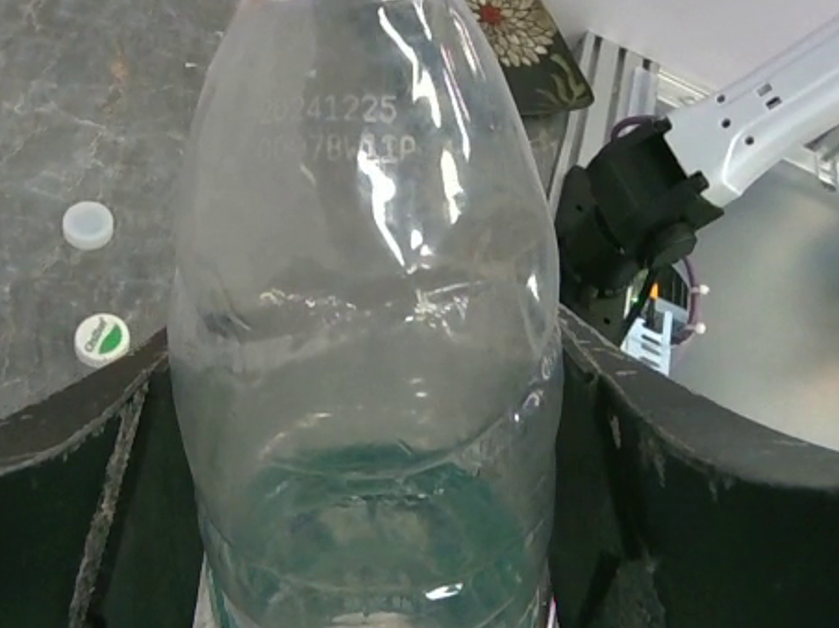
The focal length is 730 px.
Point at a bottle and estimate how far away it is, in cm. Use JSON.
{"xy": [365, 367], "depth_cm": 8.2}
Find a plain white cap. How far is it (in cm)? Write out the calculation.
Pixel: (89, 225)
Opposite edges: (62, 225), (113, 225)
Span in pixels = 113 - 62 = 51 px
Physical span ≈ 3.3 cm
Depth = focal length · physical span / span in pixels = 730 · 3.3 / 51 = 47.2 cm
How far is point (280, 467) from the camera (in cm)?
8.5
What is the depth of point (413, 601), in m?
0.089
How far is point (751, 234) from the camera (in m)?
0.693
